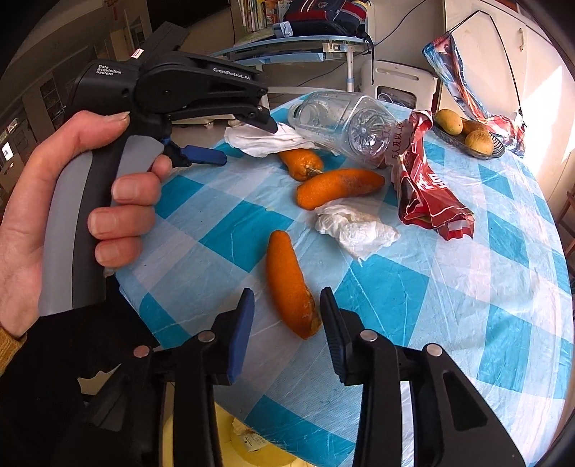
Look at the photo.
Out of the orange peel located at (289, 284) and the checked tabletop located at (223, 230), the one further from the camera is the checked tabletop.
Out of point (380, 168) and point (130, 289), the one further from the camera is point (380, 168).
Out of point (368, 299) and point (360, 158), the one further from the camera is point (360, 158).
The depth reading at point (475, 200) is 164 mm.
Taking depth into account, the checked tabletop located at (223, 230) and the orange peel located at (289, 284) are 80 mm apart.
